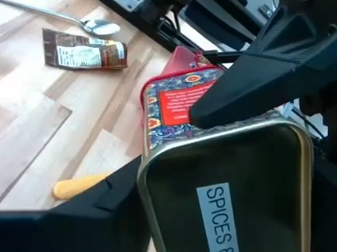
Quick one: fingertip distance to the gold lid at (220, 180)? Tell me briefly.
My estimate: 3.6 centimetres.
